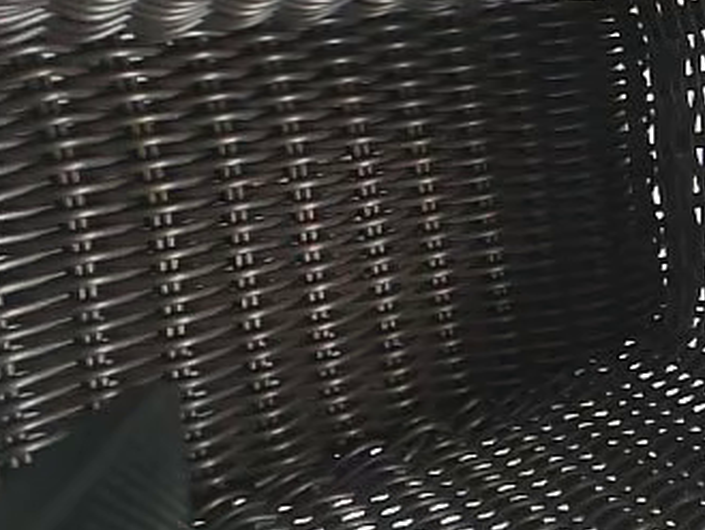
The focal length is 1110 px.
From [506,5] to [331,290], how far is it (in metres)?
0.099

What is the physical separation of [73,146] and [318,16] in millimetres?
70

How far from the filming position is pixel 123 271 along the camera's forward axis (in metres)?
0.270

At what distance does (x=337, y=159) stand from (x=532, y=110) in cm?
6.8

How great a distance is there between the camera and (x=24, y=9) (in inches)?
9.40

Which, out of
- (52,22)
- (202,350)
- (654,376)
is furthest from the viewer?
(654,376)

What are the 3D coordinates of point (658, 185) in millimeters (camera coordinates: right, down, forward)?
(101, -26, 357)

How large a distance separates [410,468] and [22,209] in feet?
0.395

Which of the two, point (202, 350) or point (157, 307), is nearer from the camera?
point (202, 350)

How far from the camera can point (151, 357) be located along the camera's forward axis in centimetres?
27.6

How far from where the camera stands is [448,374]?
0.322 m

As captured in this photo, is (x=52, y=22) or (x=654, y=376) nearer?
(x=52, y=22)

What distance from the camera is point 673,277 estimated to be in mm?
363

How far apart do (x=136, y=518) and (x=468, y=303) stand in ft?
0.787

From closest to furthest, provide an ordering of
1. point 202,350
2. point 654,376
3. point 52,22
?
point 202,350
point 52,22
point 654,376

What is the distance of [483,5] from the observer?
0.312 meters

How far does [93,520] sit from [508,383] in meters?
0.258

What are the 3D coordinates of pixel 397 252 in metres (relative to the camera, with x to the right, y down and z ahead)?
(0.013, -0.004, 0.308)

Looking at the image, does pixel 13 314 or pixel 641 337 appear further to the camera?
pixel 641 337

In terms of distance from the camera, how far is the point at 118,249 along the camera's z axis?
0.269 metres

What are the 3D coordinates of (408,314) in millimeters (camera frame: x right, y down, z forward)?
(16, 14, 312)

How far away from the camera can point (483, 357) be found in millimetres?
327

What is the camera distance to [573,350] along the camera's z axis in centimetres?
34.5
